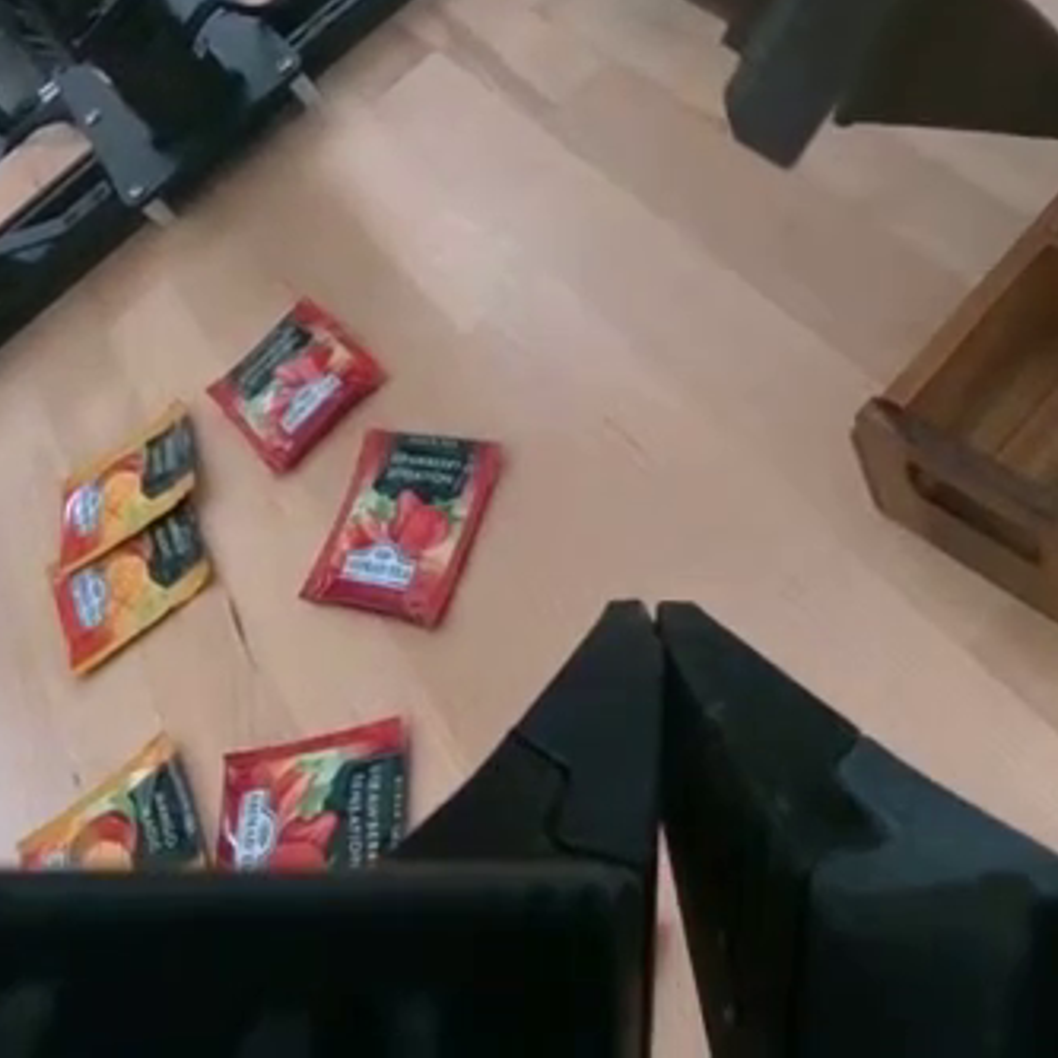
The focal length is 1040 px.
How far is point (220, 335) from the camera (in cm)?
51.2
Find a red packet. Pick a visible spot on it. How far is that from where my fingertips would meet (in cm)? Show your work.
Where the fingertips would meet: at (673, 656), depth ~ 10.9 cm
Red packet: at (389, 567), depth ~ 39.0 cm
Forward = object depth - fingertip depth = 39.0 - 10.9 = 28.1 cm
Right of the fingertips ~ -8.0 cm
Down from the fingertips ~ 1.4 cm
Straight-line distance = sqrt(forward**2 + right**2 + down**2) = sqrt(28.1**2 + (-8.0)**2 + 1.4**2) = 29.3 cm
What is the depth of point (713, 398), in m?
0.375
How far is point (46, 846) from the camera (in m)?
0.393
